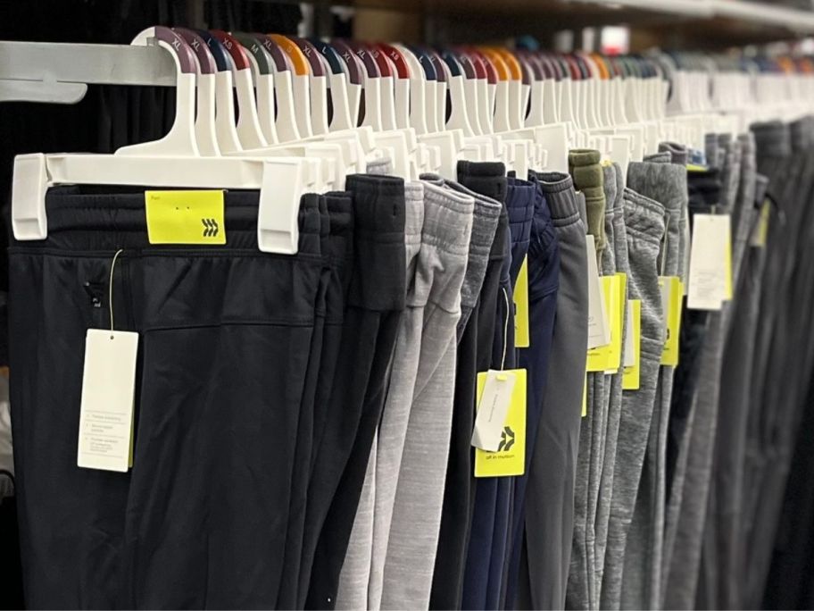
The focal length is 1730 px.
As for the hang tag string at (112, 288) and the yellow price tag at (509, 434), the farther away is the yellow price tag.
As for the white plastic hanger at (170, 169) and the heather gray sweatpants at (615, 381), the farther away is the heather gray sweatpants.
To grasp the yellow price tag at (509, 434), the gripper must open about 0.06 m.
The maximum extent of the yellow price tag at (509, 434) is roughly 0.12 m.
The estimated length of the elastic waistband at (128, 221) is 0.29 m.
The white hang tag at (107, 400) is at a depth of 1.65 m.
